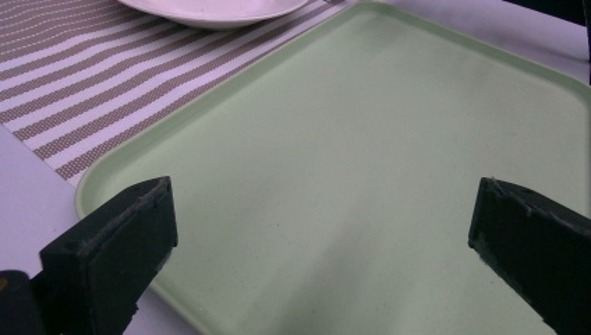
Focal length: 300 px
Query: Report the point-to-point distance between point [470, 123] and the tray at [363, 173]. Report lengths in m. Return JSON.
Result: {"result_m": 0.120}
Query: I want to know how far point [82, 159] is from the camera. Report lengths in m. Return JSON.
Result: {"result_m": 0.184}
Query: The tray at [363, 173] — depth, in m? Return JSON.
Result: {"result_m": 0.203}
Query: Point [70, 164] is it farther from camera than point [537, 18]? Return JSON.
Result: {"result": false}
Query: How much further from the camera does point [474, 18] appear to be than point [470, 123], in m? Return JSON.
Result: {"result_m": 0.147}
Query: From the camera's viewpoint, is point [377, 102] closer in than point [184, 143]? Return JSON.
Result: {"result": false}
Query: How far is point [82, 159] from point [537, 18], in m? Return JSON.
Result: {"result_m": 0.572}
